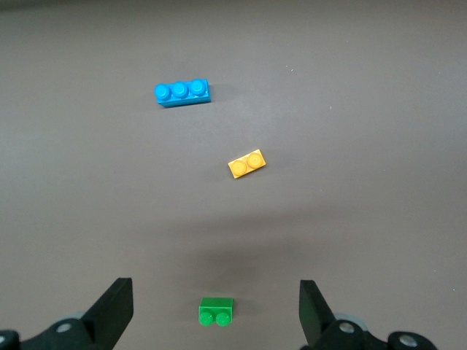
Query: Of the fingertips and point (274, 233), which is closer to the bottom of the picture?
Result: The fingertips are nearer the bottom of the picture than point (274, 233).
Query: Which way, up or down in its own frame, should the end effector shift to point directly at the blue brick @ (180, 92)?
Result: To aim directly at the blue brick @ (180, 92), the end effector must shift, in its own frame, up.
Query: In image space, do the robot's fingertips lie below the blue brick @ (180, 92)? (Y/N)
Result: Y.
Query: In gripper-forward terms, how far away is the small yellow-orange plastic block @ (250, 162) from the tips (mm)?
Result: 347 millimeters more.
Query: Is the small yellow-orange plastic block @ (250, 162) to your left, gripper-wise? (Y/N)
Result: N
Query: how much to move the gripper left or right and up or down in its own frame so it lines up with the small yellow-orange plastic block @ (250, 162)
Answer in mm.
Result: Shift 36 millimeters to the right and 60 millimeters up.
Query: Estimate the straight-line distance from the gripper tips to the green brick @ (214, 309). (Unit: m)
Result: Distance is 0.408 meters.
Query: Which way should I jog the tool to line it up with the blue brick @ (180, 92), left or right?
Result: Left, I think.
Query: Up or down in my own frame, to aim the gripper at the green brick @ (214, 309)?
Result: In the gripper's frame, the vertical direction toward the green brick @ (214, 309) is down.
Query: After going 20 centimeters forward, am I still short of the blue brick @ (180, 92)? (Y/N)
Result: Y
